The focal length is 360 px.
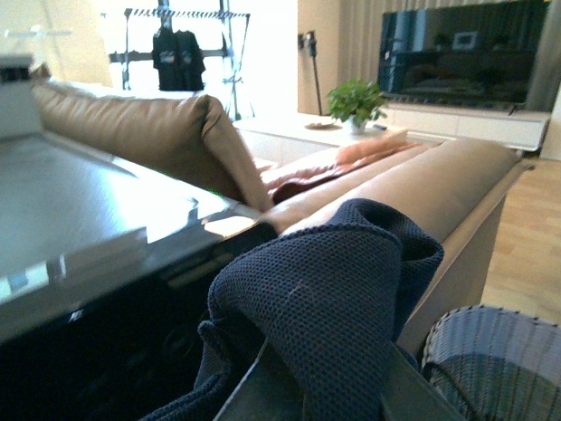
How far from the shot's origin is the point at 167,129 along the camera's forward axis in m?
0.593

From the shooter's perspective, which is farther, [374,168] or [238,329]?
[374,168]

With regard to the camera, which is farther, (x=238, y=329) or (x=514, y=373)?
(x=514, y=373)

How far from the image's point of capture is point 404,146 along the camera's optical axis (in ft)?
3.523

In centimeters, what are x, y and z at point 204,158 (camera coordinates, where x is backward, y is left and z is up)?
(-59.9, 12.7, 8.6)

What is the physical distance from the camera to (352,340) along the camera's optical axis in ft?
0.200

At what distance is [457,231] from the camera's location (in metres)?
0.622

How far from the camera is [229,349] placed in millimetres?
90

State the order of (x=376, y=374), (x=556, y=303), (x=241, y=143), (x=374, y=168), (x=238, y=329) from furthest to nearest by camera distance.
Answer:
(x=556, y=303), (x=374, y=168), (x=241, y=143), (x=238, y=329), (x=376, y=374)

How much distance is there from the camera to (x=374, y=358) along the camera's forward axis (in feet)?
0.201

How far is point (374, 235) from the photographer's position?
2.82 inches

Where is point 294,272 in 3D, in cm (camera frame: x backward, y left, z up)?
(-6.7, -0.3, -1.2)

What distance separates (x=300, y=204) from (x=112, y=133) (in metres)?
0.382

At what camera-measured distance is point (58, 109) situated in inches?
32.41

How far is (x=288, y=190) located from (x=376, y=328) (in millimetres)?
914

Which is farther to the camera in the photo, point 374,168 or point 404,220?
point 374,168

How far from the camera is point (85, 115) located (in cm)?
75.2

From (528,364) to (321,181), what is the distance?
23.18 inches

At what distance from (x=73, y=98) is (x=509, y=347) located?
1115 millimetres

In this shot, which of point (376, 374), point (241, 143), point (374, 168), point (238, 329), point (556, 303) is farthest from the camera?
point (556, 303)

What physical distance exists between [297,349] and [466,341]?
856 millimetres

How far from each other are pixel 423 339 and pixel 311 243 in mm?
673

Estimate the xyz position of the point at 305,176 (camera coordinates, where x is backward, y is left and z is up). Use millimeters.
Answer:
(-971, -66, 92)
